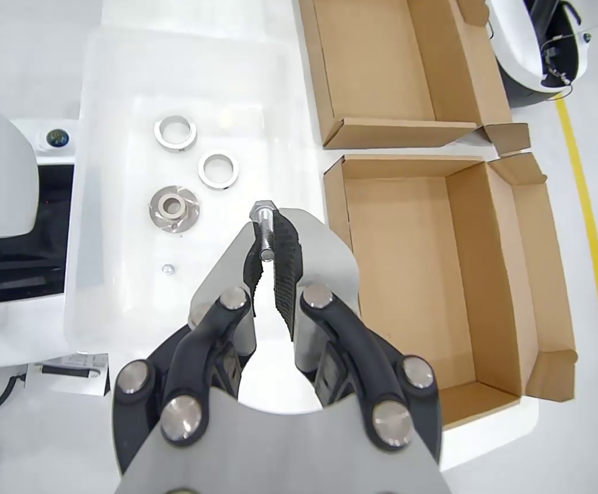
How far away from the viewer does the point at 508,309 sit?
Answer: Estimated at 36.1 cm.
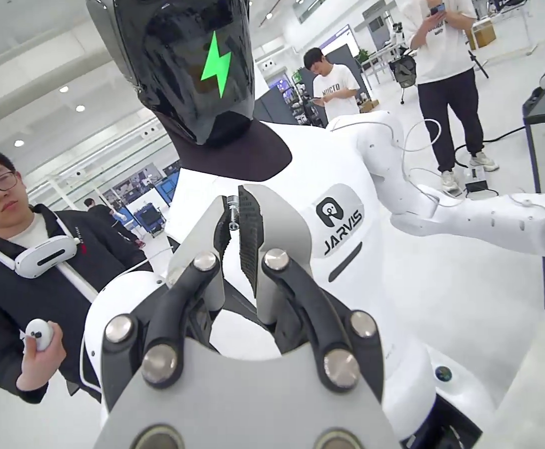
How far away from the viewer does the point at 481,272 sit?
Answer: Estimated at 127.7 cm.
